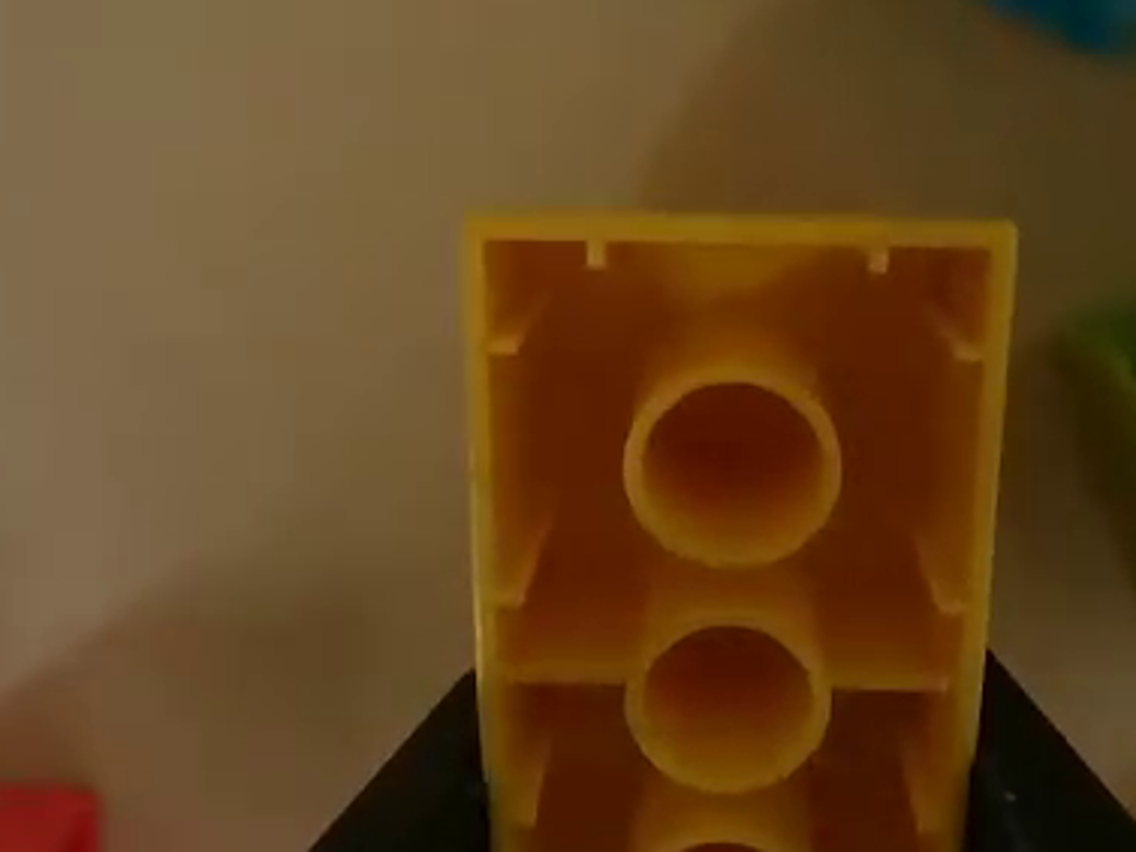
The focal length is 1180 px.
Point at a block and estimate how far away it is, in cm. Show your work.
Pixel: (736, 416)
Edge pixels: (477, 612), (986, 612)
Span in pixels = 986 - 477 = 509 px
Real span ≈ 3.2 cm
Distance from the camera = focal length · real span / span in pixels = 1180 · 3.2 / 509 = 7.4 cm
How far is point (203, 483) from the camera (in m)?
0.100
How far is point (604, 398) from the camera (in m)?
0.080
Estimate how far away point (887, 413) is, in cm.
7.9
